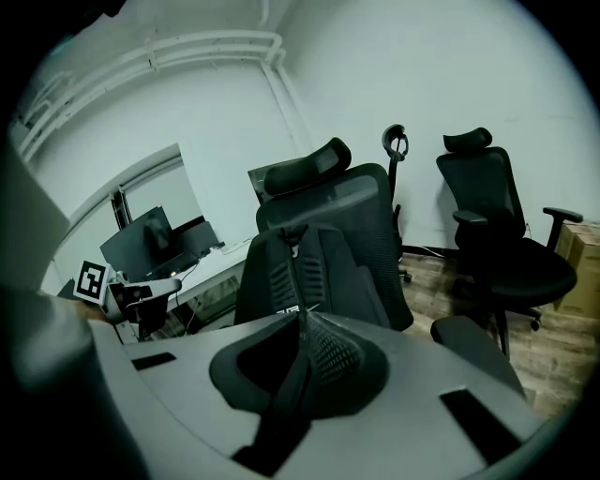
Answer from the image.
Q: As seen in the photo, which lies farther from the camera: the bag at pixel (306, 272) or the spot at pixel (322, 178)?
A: The spot at pixel (322, 178)
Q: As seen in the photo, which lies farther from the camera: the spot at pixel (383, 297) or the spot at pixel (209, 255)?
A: The spot at pixel (209, 255)
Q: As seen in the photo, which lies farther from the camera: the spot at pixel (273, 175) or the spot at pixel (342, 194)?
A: The spot at pixel (273, 175)
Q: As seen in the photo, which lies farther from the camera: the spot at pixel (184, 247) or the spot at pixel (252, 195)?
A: The spot at pixel (252, 195)
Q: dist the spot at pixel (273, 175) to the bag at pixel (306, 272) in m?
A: 0.450 metres
